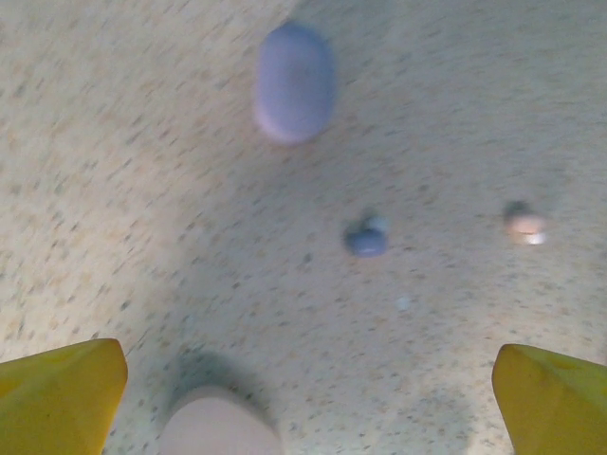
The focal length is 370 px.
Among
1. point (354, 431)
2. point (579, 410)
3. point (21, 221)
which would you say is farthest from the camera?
point (354, 431)

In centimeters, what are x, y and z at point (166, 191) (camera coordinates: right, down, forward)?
(-7.0, -1.8, 18.8)

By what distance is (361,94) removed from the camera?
0.221 metres

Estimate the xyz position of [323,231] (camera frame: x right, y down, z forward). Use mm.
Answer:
(11, 3, 208)

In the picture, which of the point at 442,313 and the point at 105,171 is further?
the point at 442,313

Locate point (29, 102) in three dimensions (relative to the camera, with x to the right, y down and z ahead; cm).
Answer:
(-13.1, -5.9, 17.5)

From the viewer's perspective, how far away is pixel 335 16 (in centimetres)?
22.1

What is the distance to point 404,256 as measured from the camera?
220mm

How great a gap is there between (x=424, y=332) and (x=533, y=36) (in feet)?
0.734

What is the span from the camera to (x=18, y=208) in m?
0.170

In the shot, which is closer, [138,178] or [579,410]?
[579,410]

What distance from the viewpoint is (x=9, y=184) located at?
0.170 m

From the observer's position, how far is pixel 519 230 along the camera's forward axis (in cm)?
23.4

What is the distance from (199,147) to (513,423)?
174 millimetres

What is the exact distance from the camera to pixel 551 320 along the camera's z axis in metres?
0.245

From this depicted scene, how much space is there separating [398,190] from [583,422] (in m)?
0.168

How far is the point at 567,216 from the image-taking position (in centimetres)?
25.6

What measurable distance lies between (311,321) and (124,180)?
0.121 m

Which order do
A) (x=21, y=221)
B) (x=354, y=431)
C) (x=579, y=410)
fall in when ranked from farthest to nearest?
(x=354, y=431)
(x=21, y=221)
(x=579, y=410)

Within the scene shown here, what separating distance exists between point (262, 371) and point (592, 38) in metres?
0.335

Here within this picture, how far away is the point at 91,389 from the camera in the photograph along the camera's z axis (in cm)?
8.0

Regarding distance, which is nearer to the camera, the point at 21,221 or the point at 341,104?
the point at 21,221

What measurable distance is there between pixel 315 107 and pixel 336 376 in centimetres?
14.4
